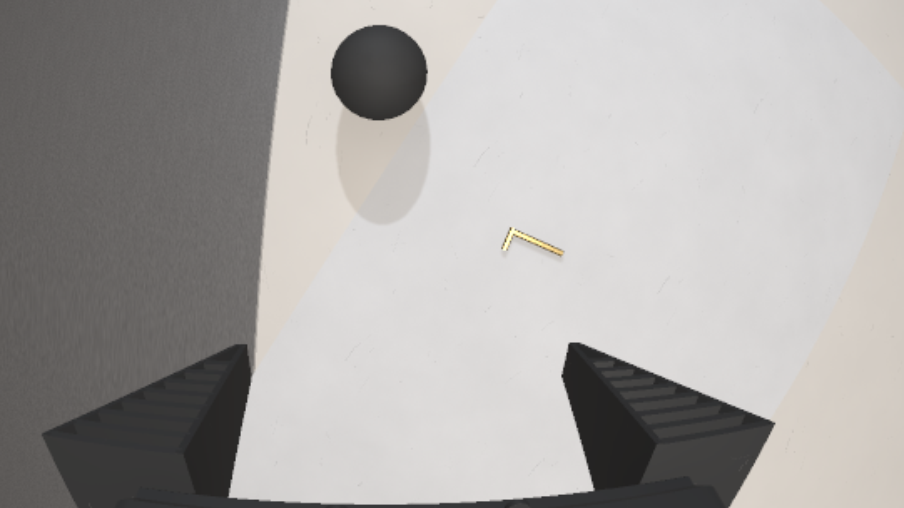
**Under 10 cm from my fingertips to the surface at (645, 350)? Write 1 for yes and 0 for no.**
0

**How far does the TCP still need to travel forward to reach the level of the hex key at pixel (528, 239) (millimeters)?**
182

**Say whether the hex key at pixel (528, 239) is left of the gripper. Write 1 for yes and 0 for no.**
0

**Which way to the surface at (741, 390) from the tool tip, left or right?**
right

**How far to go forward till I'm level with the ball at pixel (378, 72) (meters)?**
0.175

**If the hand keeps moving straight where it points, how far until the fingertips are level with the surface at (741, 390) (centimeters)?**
12.8

